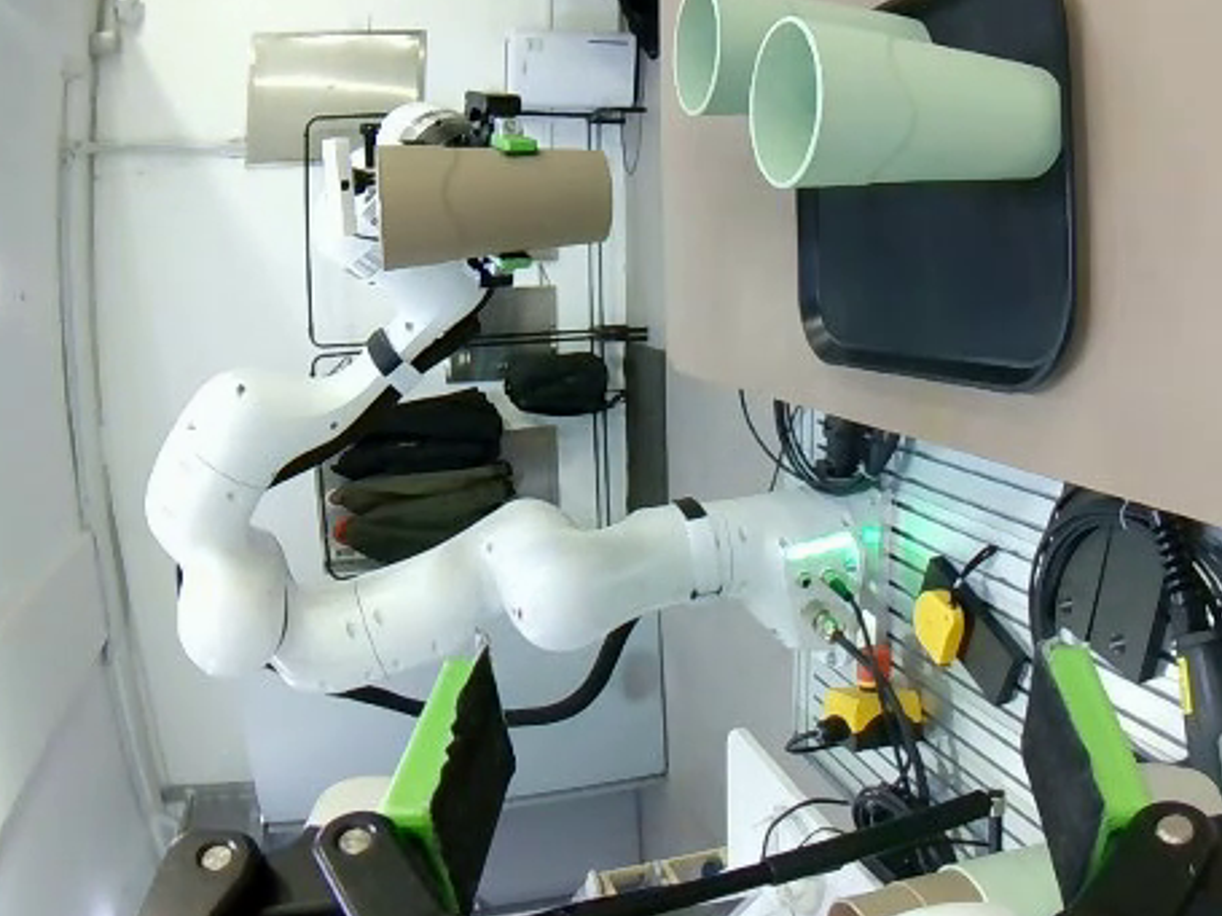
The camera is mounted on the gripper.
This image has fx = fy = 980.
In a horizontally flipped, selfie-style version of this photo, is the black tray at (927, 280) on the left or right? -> Left.
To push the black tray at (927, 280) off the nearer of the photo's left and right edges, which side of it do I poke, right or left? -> Left.
